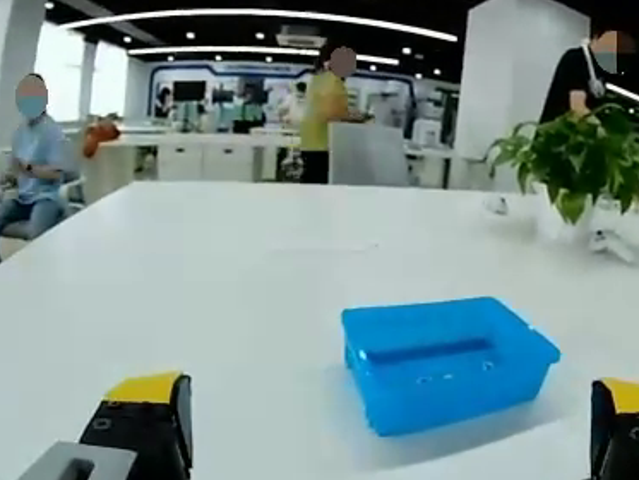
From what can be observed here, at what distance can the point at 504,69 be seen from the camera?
2.483m

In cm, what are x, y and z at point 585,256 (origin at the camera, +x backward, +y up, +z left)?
(-60.3, -4.7, -54.3)

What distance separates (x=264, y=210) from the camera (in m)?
0.846

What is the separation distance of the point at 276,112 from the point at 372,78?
1473 mm

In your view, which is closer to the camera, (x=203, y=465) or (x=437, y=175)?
(x=203, y=465)

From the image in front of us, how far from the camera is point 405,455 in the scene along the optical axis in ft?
0.740

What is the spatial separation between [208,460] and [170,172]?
260.4 cm

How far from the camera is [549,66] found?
2.348 m

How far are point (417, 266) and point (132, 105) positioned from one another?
20.879 feet

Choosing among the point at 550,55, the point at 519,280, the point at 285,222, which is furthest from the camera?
the point at 550,55

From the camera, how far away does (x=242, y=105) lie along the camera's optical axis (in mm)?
4996

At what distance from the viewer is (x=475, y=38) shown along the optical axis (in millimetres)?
2912

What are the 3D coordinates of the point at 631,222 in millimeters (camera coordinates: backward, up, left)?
(-893, 37, -1047)

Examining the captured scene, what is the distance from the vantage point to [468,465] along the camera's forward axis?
8.20 inches

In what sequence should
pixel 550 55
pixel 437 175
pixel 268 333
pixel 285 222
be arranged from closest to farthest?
pixel 268 333, pixel 285 222, pixel 550 55, pixel 437 175

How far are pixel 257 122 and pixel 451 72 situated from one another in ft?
9.480

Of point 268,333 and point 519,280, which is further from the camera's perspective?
point 519,280

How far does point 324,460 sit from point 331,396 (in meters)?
0.070

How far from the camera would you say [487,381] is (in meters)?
0.237

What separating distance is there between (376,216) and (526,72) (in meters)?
2.549

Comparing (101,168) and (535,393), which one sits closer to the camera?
(535,393)

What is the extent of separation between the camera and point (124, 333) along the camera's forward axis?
34.8cm

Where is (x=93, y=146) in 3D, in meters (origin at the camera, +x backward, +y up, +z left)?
(-2.341, 0.645, 1.792)
